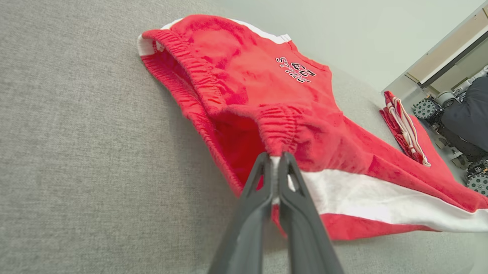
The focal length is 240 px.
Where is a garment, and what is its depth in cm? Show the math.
Position in the image: (359, 173)
Endpoints: (149, 30), (415, 229)
Span in the image = sqrt((415 - 149)^2 + (229 - 30)^2) = 332 px
Real span ≈ 29.4 cm
Distance = focal length * real span / span in the image = 240 * 29.4 / 332 = 21.3 cm
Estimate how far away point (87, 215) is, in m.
0.13
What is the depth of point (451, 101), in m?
2.03
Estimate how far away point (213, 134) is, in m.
0.17
